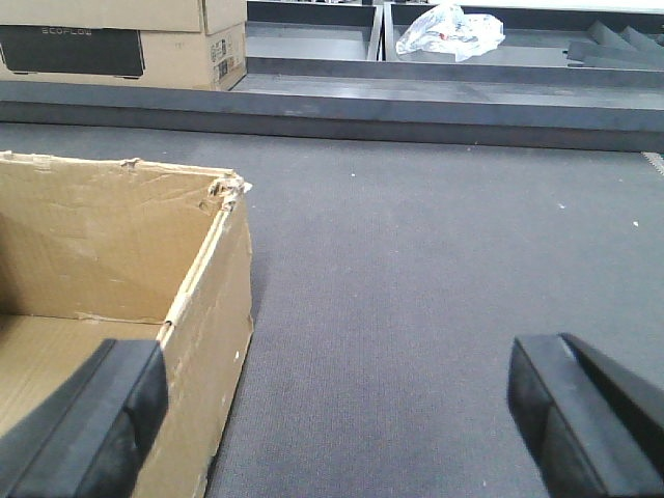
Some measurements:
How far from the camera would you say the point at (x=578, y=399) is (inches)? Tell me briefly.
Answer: It's 3.4 inches away.
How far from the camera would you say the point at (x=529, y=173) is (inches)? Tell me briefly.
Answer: It's 32.2 inches away.
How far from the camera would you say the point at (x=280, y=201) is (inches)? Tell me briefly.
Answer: It's 29.5 inches away.
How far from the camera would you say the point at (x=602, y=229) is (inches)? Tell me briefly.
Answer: It's 27.4 inches away.
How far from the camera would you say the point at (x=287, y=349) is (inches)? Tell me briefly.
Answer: It's 20.2 inches away.
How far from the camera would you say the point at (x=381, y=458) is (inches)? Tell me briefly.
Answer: It's 16.4 inches away.
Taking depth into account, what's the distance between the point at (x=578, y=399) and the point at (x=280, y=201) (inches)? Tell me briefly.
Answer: Around 26.6 inches, point to point.
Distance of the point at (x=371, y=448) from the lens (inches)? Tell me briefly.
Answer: It's 16.7 inches away.
